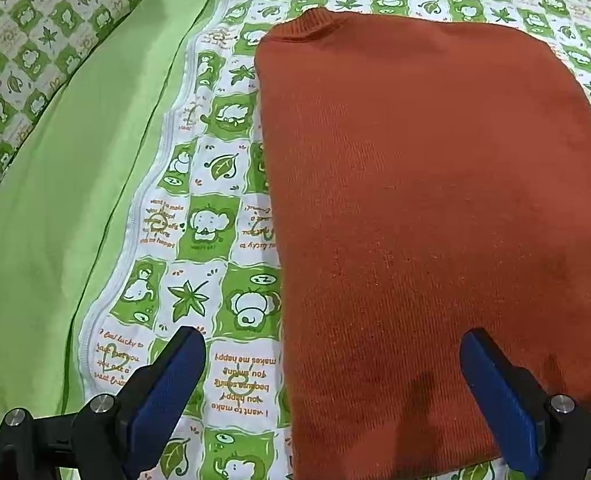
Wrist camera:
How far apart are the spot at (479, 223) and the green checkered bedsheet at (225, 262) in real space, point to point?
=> 14.6 centimetres.
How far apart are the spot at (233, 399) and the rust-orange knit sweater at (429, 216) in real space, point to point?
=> 13.9 centimetres.
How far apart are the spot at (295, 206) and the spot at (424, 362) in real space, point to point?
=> 9.5 centimetres.
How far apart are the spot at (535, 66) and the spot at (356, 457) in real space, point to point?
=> 27.3 centimetres.
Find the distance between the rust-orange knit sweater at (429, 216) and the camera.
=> 15.5 centimetres.
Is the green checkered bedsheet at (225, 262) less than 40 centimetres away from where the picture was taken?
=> Yes.
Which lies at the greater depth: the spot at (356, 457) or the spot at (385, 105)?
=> The spot at (385, 105).
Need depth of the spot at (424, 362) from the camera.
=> 13.7 centimetres.
